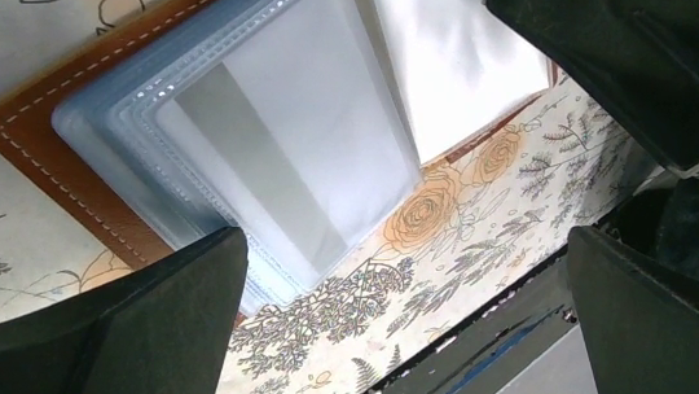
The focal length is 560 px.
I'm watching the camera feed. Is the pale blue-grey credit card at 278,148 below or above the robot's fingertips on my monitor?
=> above
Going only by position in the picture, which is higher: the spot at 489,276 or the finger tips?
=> the finger tips
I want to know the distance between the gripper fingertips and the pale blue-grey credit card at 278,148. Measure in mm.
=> 40
